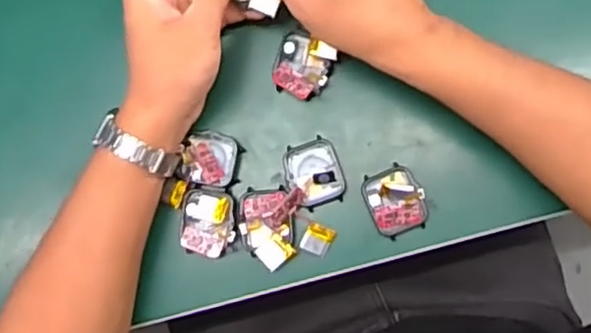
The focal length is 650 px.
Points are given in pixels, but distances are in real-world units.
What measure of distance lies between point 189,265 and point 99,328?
0.241ft

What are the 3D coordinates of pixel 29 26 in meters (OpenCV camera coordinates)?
(-0.199, -0.105, 0.494)

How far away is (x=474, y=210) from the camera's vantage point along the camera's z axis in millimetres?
452

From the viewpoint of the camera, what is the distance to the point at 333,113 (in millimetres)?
469

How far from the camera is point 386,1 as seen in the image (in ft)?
1.272

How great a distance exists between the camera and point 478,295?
63.7 centimetres

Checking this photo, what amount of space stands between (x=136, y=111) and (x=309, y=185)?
0.128 meters

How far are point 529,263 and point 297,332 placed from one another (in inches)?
9.61

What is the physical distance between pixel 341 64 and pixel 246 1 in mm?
80

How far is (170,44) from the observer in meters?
0.410

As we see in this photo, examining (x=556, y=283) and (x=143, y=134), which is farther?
(x=556, y=283)

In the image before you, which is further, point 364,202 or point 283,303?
point 283,303

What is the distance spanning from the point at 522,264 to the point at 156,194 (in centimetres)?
38.4

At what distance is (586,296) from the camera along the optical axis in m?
1.103

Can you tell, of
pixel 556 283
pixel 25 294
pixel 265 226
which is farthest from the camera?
pixel 556 283

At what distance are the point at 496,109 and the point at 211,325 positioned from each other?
39.8 cm

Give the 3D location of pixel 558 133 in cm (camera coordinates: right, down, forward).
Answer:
(16.0, -2.0, 39.2)

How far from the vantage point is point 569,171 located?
15.68 inches

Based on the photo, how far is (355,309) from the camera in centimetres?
65.0

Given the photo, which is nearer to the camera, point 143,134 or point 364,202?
point 143,134

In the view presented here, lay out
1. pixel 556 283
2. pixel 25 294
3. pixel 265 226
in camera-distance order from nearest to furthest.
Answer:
pixel 25 294 → pixel 265 226 → pixel 556 283

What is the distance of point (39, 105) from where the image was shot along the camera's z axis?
0.491 metres

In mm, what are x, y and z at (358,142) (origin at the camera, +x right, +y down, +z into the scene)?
(45, -17, 465)
